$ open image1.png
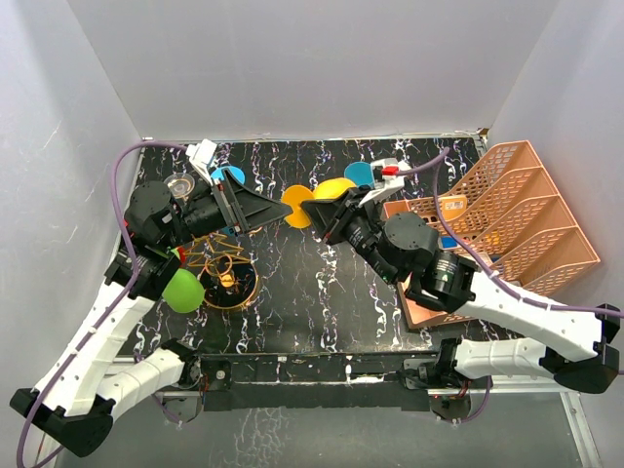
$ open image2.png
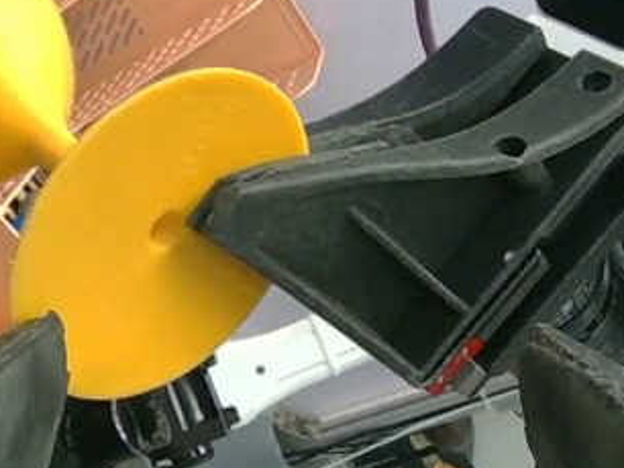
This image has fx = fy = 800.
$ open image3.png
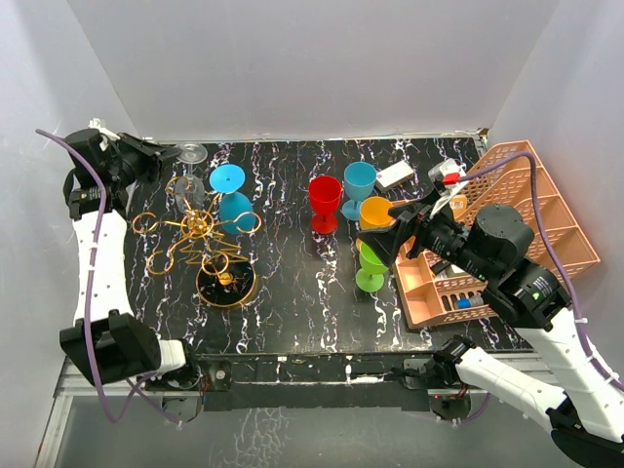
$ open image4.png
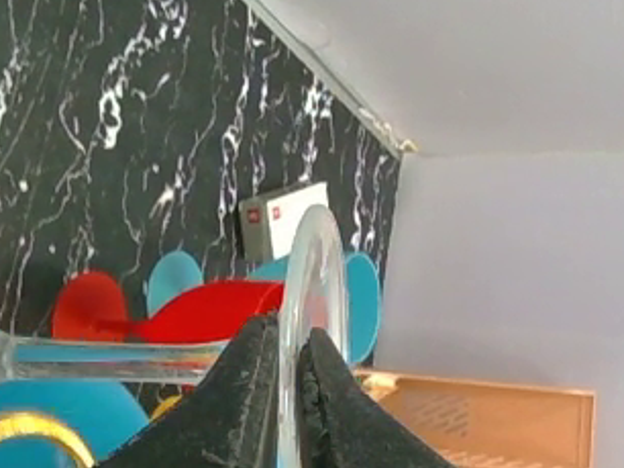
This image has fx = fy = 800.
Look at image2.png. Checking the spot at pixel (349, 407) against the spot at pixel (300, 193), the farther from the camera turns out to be the spot at pixel (349, 407).
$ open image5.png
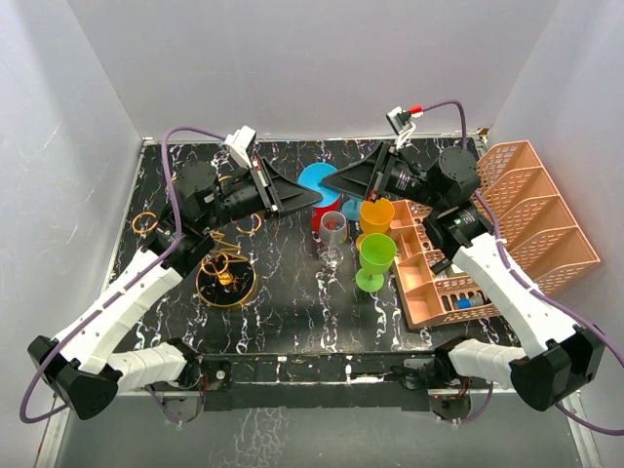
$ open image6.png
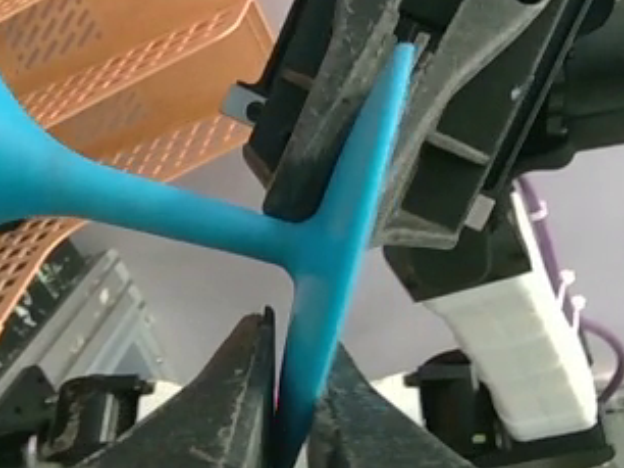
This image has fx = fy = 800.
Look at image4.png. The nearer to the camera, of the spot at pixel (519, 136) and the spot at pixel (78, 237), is the spot at pixel (78, 237).
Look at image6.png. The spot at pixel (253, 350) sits 12 centimetres from the camera.
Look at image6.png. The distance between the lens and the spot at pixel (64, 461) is 53 centimetres.
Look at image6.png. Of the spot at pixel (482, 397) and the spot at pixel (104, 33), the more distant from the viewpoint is the spot at pixel (104, 33).
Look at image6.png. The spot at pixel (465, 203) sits 20 centimetres from the camera.
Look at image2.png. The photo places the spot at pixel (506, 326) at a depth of 22 centimetres.
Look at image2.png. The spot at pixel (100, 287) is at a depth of 16 centimetres.
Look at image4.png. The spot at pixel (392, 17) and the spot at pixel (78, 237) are 41 centimetres apart.
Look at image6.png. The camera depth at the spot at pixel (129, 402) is 55 centimetres.
